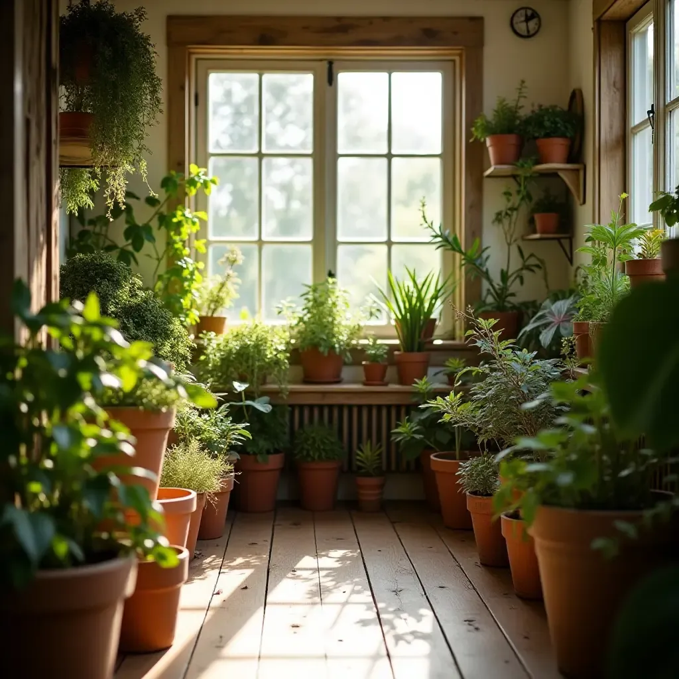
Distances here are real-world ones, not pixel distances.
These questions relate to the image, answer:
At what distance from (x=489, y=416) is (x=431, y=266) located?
1741mm

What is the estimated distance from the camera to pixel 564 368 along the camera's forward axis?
11.2 ft

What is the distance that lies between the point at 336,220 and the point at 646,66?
1.82 metres

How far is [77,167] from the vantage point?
3508mm

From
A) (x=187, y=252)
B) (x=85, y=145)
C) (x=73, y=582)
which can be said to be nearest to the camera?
(x=73, y=582)

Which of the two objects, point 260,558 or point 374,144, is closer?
point 260,558

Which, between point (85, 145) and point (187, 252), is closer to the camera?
point (85, 145)

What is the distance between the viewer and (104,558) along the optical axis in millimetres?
2090

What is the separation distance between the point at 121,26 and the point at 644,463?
239cm

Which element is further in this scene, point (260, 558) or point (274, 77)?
point (274, 77)

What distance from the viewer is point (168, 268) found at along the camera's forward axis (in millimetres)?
4586

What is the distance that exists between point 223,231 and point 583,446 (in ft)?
10.1

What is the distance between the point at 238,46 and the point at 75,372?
3.32m

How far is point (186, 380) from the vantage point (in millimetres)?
3533

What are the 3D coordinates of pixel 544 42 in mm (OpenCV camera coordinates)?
(1138, -1645, 4805)

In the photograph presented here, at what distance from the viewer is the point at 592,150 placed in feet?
14.1

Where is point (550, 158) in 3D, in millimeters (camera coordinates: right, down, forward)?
(1087, -933, 4477)

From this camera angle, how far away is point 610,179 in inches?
163

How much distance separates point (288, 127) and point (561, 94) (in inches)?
60.6

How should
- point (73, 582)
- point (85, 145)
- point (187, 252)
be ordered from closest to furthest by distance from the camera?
point (73, 582) < point (85, 145) < point (187, 252)

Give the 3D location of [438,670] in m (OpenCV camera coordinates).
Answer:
(0.28, 0.92, 2.41)

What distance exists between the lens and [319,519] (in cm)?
438

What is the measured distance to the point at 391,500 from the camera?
15.9 ft
